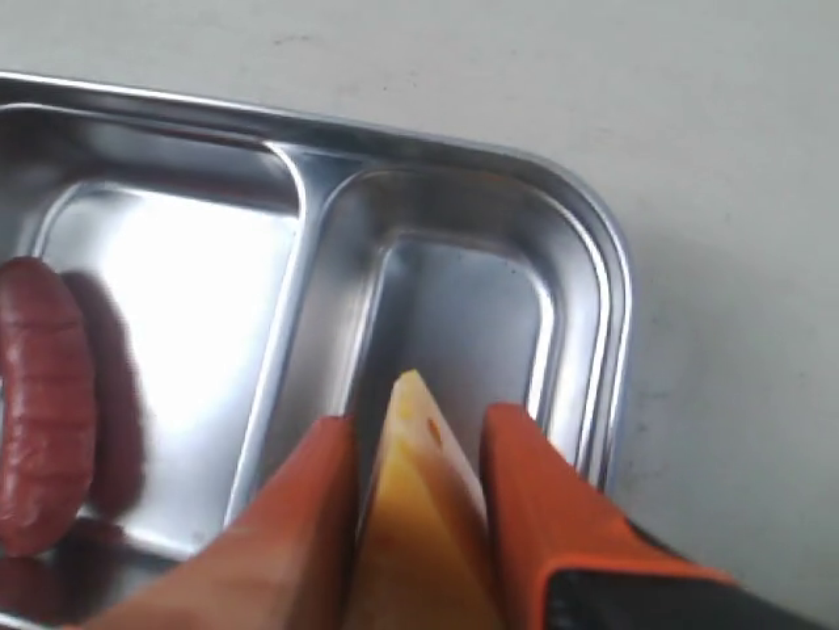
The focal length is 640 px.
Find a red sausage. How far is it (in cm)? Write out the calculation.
Pixel: (46, 408)
Edges: (49, 269), (49, 547)
Apparent size = 547 − 269 = 278 px
Actual size ≈ 9.0 cm
Distance from the camera = focal length × actual size / apparent size = 640 × 9.0 / 278 = 20.7 cm
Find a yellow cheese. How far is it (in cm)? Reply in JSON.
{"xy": [420, 526], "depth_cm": 9.7}
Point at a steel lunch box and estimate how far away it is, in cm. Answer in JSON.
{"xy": [597, 251], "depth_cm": 16.0}
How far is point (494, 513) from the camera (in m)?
0.105
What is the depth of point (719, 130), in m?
0.221
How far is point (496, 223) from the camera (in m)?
0.198
